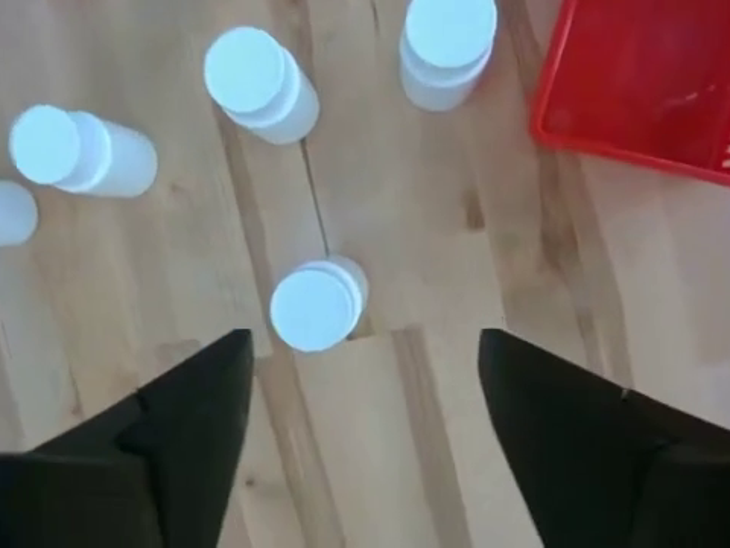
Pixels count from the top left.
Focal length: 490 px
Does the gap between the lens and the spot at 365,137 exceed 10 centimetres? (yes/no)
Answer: Yes
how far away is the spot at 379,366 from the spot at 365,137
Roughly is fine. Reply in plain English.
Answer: My estimate is 13 centimetres.
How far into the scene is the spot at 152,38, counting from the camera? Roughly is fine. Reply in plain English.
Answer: Maybe 28 centimetres.
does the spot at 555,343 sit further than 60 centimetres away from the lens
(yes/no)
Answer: No
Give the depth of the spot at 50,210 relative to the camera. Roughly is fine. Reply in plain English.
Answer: Close to 29 centimetres.
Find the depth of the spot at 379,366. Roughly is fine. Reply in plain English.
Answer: I'd estimate 28 centimetres.
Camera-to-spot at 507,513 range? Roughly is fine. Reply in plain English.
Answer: Its depth is about 28 centimetres.
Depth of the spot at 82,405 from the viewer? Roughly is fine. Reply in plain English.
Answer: Approximately 30 centimetres.
